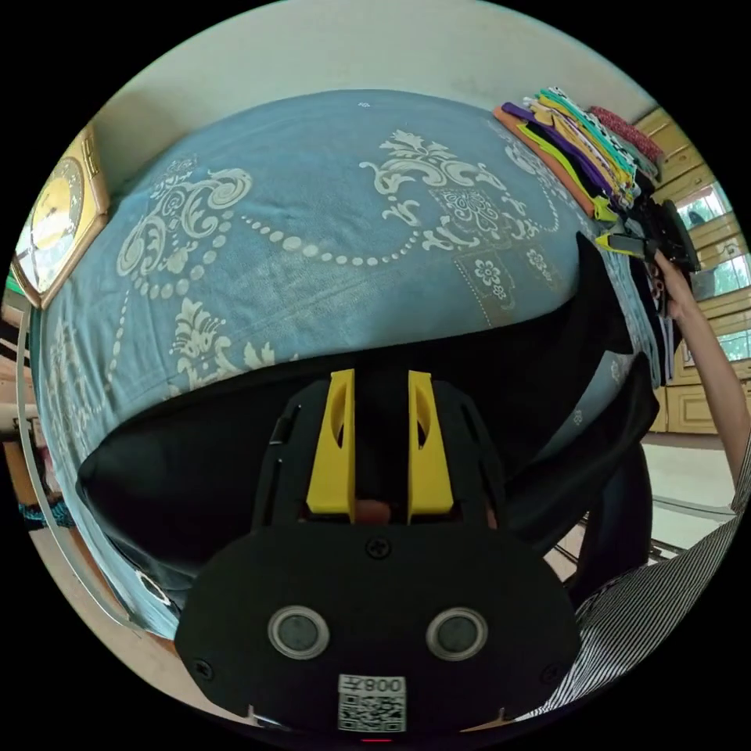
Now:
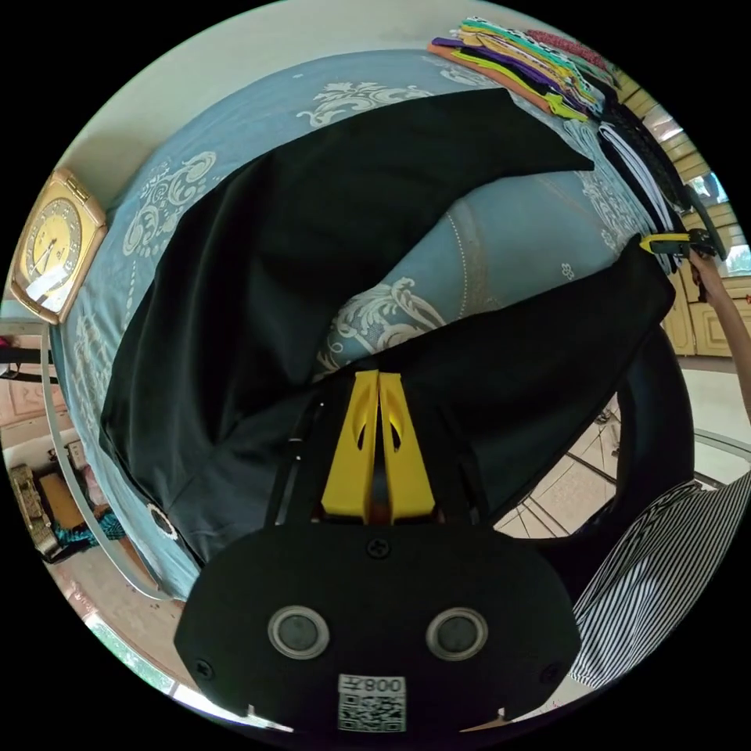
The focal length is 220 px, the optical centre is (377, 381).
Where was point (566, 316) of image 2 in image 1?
[567, 461]
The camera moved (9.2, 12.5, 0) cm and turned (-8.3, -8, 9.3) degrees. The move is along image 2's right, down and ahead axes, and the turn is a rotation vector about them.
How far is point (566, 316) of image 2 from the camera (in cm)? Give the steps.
Same point in image 1: (567, 461)
Lens distortion: too large to triangulate
Depth ≈ 21.9 cm
